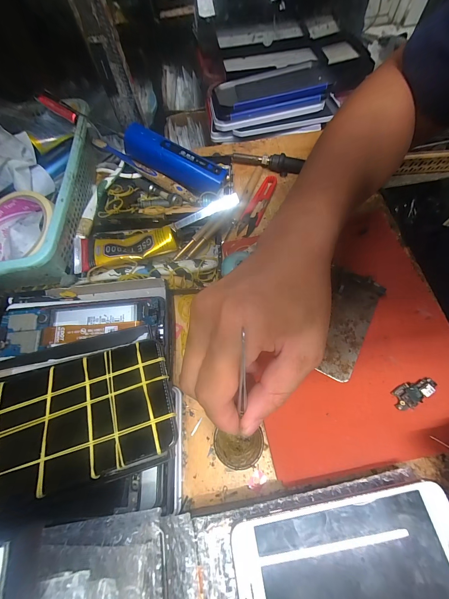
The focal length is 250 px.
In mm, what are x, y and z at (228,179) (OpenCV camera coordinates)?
(6, -169, 347)

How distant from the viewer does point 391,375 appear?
0.233 m

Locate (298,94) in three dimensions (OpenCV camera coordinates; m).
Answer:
(0.106, -0.296, 0.354)

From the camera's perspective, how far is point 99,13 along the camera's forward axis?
224 mm

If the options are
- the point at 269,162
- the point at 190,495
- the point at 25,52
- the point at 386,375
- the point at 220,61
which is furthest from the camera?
the point at 25,52

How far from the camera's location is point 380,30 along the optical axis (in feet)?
5.278

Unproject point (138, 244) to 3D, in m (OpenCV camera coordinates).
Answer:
(-0.102, -0.066, 0.293)

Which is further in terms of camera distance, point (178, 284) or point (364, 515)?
point (178, 284)

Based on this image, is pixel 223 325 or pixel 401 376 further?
pixel 401 376

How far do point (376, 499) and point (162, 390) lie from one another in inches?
6.81

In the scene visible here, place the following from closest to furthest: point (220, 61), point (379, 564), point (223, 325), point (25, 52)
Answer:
1. point (223, 325)
2. point (379, 564)
3. point (220, 61)
4. point (25, 52)

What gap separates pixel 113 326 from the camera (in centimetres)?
23.6

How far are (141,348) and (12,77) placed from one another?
91.9 centimetres

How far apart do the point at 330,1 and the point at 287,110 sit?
237 mm

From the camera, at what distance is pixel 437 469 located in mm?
207

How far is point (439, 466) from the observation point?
207 mm

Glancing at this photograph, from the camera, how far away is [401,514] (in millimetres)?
174

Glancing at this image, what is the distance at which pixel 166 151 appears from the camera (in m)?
0.301

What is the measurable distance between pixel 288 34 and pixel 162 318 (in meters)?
0.575

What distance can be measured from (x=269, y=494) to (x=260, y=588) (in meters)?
0.055

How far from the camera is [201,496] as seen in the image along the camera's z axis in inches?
8.26

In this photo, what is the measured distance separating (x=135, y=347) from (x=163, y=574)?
0.450 ft

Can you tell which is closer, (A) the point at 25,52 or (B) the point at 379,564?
(B) the point at 379,564
